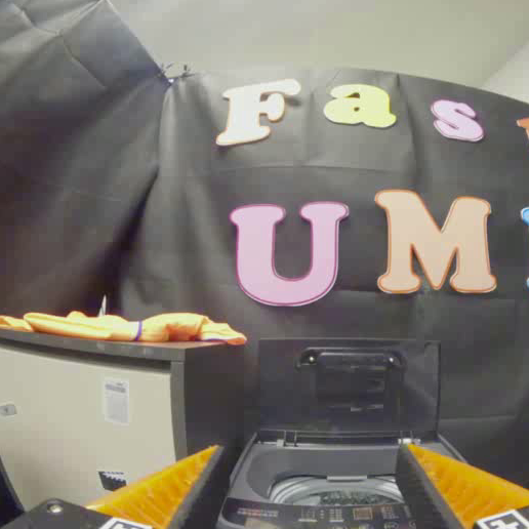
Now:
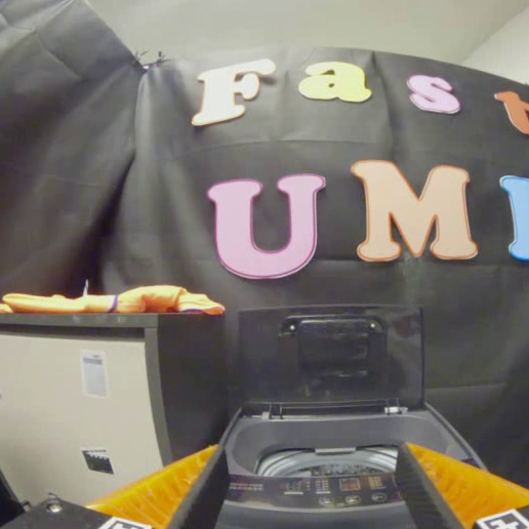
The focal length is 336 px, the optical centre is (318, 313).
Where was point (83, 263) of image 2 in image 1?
[103, 279]
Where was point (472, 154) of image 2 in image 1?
[494, 184]
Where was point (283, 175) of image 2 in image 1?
[306, 202]
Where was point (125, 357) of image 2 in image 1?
[149, 387]
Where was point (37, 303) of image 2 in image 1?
[59, 326]
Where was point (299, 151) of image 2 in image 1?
[323, 177]
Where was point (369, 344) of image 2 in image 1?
[386, 378]
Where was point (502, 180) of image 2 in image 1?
[523, 212]
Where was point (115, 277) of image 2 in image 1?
[134, 295]
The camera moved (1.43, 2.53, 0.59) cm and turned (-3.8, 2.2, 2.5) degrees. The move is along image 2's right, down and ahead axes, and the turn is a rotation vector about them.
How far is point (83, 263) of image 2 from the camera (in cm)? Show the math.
In image 1: (103, 279)
Lens distortion: too large to triangulate
Depth ~ 74.2 cm
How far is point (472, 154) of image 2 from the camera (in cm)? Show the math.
In image 1: (494, 184)
Lens distortion: too large to triangulate
Depth ~ 82.9 cm
